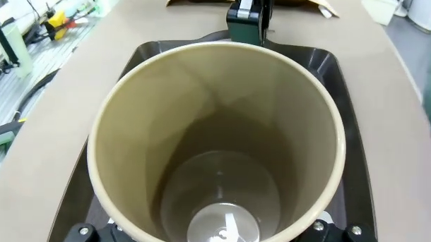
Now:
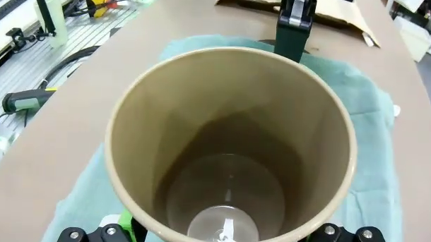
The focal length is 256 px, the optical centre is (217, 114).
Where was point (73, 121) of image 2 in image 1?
[45, 146]
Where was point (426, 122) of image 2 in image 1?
[398, 82]
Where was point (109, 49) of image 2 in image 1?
[70, 69]
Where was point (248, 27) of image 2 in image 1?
[202, 21]
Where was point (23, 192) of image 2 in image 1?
[12, 225]
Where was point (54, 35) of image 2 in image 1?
[18, 65]
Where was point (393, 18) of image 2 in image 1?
out of view
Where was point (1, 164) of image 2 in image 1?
out of view
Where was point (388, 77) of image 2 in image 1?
[351, 45]
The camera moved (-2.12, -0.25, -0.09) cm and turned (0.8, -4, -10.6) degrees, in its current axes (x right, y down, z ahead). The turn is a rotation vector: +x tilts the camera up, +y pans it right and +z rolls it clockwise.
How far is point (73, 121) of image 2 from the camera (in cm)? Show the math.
Match in image 1: (45, 146)
Lens distortion: too large to triangulate
Depth by eye ≈ 29.4 cm
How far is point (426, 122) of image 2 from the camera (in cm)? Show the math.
Match in image 1: (398, 82)
Lens distortion: too large to triangulate
Depth by eye ≈ 31.0 cm
